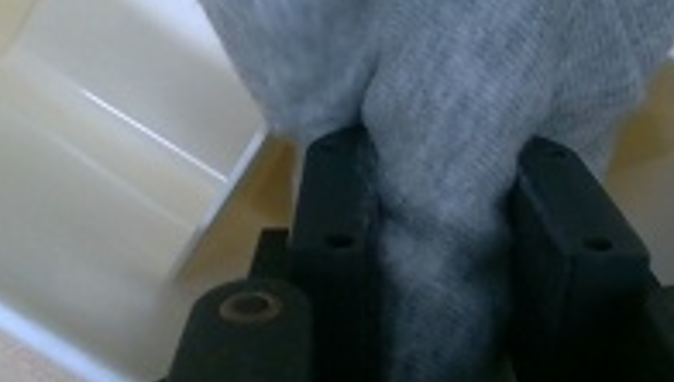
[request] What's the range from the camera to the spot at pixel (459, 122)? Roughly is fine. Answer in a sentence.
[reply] The depth of the spot at pixel (459, 122) is 0.09 meters.
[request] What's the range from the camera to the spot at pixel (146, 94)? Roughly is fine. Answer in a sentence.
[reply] The depth of the spot at pixel (146, 94) is 0.15 meters.
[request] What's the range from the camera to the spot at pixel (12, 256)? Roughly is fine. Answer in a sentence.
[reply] The depth of the spot at pixel (12, 256) is 0.09 meters.
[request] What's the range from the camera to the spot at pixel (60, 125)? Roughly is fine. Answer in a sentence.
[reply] The depth of the spot at pixel (60, 125) is 0.15 meters.
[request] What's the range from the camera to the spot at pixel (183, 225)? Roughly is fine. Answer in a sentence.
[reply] The depth of the spot at pixel (183, 225) is 0.14 meters.
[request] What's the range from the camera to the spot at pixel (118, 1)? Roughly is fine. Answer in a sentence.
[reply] The depth of the spot at pixel (118, 1) is 0.15 meters.
